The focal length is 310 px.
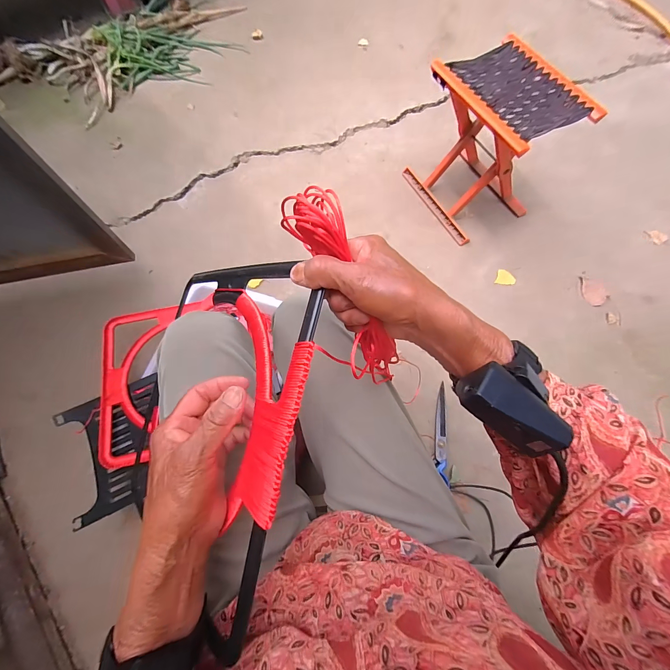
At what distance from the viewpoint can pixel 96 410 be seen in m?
0.661

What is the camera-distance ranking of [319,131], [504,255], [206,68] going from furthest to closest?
[206,68] > [319,131] > [504,255]

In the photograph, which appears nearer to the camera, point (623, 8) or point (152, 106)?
point (152, 106)

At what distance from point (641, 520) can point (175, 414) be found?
1.142ft

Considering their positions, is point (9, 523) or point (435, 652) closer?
point (435, 652)

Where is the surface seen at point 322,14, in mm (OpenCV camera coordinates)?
(-53, -1363, 1334)

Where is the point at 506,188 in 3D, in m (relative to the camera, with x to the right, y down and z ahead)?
(0.521, -0.445, 0.950)

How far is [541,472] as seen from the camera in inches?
9.68

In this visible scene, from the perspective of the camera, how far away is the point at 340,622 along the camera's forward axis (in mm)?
254

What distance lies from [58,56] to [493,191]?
1.668 m

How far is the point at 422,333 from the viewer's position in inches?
9.57

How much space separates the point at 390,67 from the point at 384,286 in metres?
1.464

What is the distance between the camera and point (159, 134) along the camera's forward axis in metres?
1.104

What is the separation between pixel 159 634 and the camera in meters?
0.213

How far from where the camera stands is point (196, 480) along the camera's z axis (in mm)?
221

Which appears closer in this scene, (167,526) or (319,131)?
(167,526)

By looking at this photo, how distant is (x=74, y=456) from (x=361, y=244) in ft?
3.032

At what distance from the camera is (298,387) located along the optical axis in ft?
0.782

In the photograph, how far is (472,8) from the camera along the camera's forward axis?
1.398m

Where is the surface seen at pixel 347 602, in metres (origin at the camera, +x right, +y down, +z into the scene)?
(0.010, 0.224, 0.262)

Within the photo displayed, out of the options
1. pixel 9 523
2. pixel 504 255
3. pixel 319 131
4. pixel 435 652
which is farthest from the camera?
pixel 319 131

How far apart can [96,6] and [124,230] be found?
1.336 meters

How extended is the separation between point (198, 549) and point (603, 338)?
1.050 m
